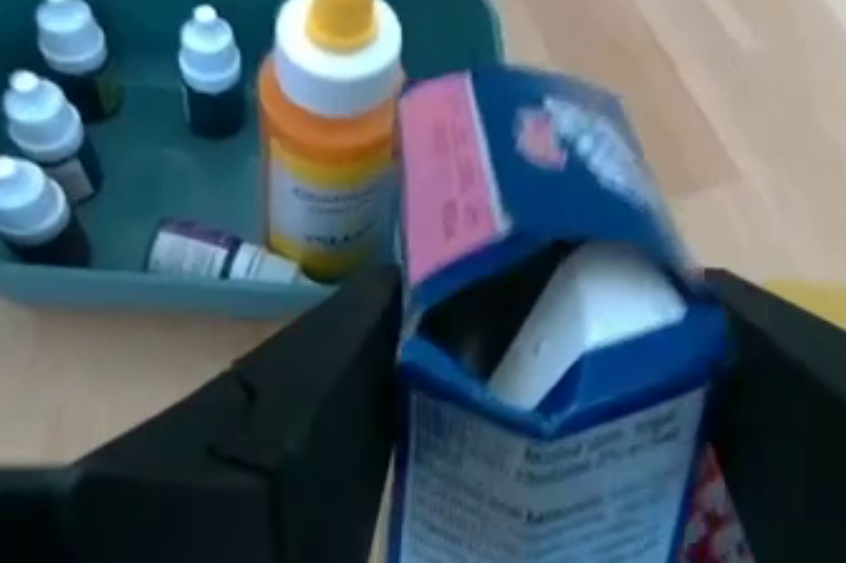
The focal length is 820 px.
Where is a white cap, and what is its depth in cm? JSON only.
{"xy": [210, 56], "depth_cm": 23.6}
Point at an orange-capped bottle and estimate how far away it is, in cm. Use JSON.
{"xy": [334, 71], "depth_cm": 17.1}
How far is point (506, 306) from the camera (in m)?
0.092
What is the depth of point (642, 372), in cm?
8.5
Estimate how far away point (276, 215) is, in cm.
21.9
